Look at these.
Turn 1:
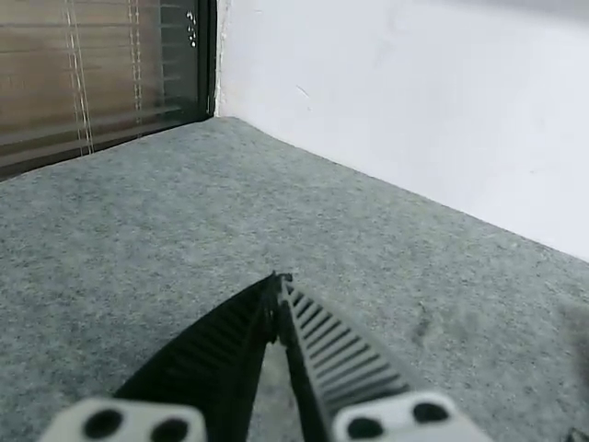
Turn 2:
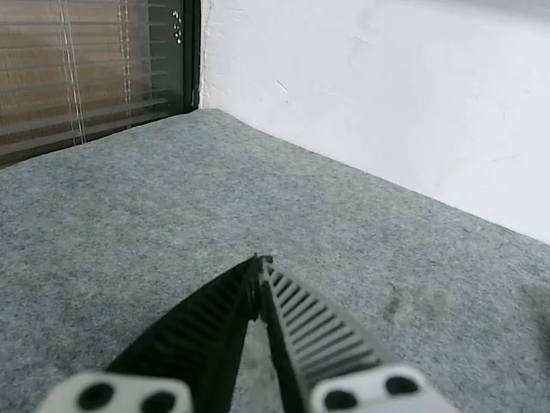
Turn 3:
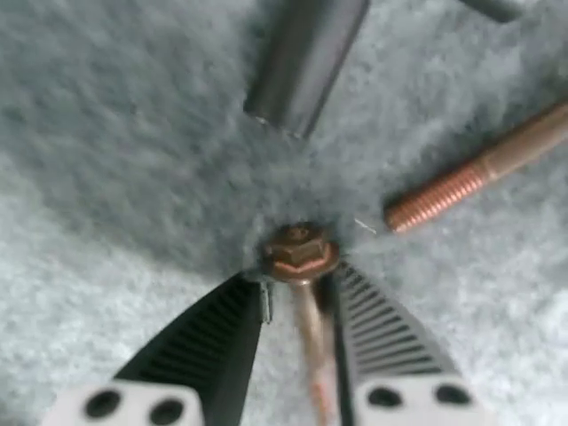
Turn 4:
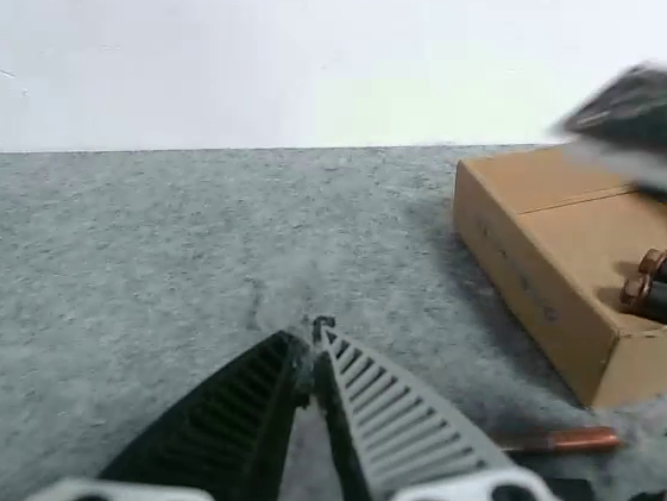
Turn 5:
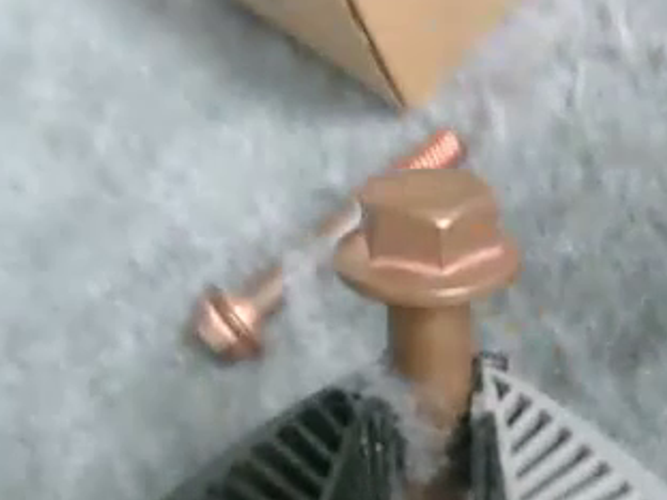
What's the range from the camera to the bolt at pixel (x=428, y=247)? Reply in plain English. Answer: From where the picture was taken, the bolt at pixel (x=428, y=247) is about 0.10 metres away.
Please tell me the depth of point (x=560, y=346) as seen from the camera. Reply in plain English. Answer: Point (x=560, y=346) appears at a camera distance of 0.20 metres.
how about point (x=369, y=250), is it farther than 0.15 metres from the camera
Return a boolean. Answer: false
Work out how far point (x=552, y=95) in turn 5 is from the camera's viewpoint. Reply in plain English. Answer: The photo places point (x=552, y=95) in turn 5 at a depth of 0.22 metres.
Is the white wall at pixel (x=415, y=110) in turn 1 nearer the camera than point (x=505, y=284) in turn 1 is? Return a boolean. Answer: false
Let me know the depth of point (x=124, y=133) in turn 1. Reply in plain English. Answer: From where the picture was taken, point (x=124, y=133) in turn 1 is about 0.49 metres away.
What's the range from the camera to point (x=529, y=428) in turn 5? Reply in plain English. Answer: The camera is separated from point (x=529, y=428) in turn 5 by 0.11 metres.
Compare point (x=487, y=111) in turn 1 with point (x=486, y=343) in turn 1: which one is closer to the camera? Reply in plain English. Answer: Weighing point (x=487, y=111) in turn 1 against point (x=486, y=343) in turn 1 for camera distance, the nearer is point (x=486, y=343) in turn 1.
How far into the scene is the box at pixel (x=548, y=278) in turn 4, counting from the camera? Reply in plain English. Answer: Relative to the camera, the box at pixel (x=548, y=278) in turn 4 sits at a depth of 0.25 metres.
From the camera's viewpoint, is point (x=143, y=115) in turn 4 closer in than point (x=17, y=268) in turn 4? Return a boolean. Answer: false
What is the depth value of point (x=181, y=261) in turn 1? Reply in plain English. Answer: The distance between the camera and point (x=181, y=261) in turn 1 comes out to 0.32 metres.
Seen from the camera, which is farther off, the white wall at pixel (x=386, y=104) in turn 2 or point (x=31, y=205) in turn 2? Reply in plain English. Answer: Of the white wall at pixel (x=386, y=104) in turn 2 and point (x=31, y=205) in turn 2, the one with the larger depth is the white wall at pixel (x=386, y=104) in turn 2.
